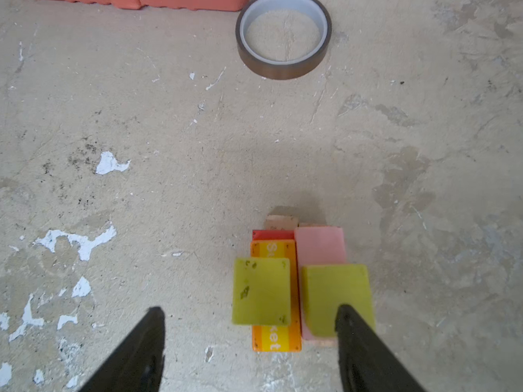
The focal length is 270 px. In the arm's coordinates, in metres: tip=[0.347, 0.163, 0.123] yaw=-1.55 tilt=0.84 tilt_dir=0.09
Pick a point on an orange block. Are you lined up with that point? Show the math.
Orange block: pixel (274, 338)
Spot straight below the gripper: (252, 310)
Offset right in the image: about 0.011 m
Offset up in the image: about -0.016 m
Image right, in the arm's axes = (cos(yaw), sin(yaw)) = (cos(-1.55), sin(-1.55)) = (0.021, -1.000)
Image up, in the arm's axes = (-sin(yaw), cos(yaw)) = (1.000, 0.021)
Move = offset right * image right + offset up * image up = 0.011 * (0.021, -1.000) + (-0.016) * (1.000, 0.021) = (-0.016, -0.011) m
Goal = tip + move = (0.347, 0.163) + (-0.016, -0.011) = (0.331, 0.152) m
Length of the move = sqrt((-0.016)^2 + (-0.011)^2) = 0.019 m
Lined up (within 0.02 m)? 0.019 < 0.02, so yes
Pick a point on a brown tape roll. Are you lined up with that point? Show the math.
Brown tape roll: pixel (283, 33)
Spot straight below the gripper: (252, 310)
Offset right in the image: about 0.031 m
Offset up in the image: about 0.232 m
Image right, in the arm's axes = (cos(yaw), sin(yaw)) = (cos(-1.55), sin(-1.55)) = (0.021, -1.000)
Image up, in the arm's axes = (-sin(yaw), cos(yaw)) = (1.000, 0.021)
Move = offset right * image right + offset up * image up = 0.031 * (0.021, -1.000) + 0.232 * (1.000, 0.021) = (0.233, -0.026) m
Goal = tip + move = (0.347, 0.163) + (0.233, -0.026) = (0.580, 0.137) m
Length of the move = sqrt(0.233^2 + (-0.026)^2) = 0.234 m
Lined up (within 0.02 m)? 0.234 >= 0.02, so no
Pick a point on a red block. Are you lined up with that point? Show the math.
Red block: pixel (270, 234)
Spot straight below the gripper: (252, 310)
Offset right in the image: about 0.011 m
Offset up in the image: about 0.041 m
Image right, in the arm's axes = (cos(yaw), sin(yaw)) = (cos(-1.55), sin(-1.55)) = (0.021, -1.000)
Image up, in the arm's axes = (-sin(yaw), cos(yaw)) = (1.000, 0.021)
Move = offset right * image right + offset up * image up = 0.011 * (0.021, -1.000) + 0.041 * (1.000, 0.021) = (0.041, -0.010) m
Goal = tip + move = (0.347, 0.163) + (0.041, -0.010) = (0.388, 0.153) m
Length of the move = sqrt(0.041^2 + (-0.010)^2) = 0.042 m
Lined up (within 0.02 m)? 0.042 >= 0.02, so no
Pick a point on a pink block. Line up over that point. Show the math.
Pink block: pixel (319, 248)
Spot straight below the gripper: (252, 310)
Offset right in the image: about 0.041 m
Offset up in the image: about 0.030 m
Image right, in the arm's axes = (cos(yaw), sin(yaw)) = (cos(-1.55), sin(-1.55)) = (0.021, -1.000)
Image up, in the arm's axes = (-sin(yaw), cos(yaw)) = (1.000, 0.021)
Move = offset right * image right + offset up * image up = 0.041 * (0.021, -1.000) + 0.030 * (1.000, 0.021) = (0.031, -0.040) m
Goal = tip + move = (0.347, 0.163) + (0.031, -0.040) = (0.378, 0.123) m
Length of the move = sqrt(0.031^2 + (-0.040)^2) = 0.051 m
Lined up before moving (within 0.02 m)? 0.051 >= 0.02, so no
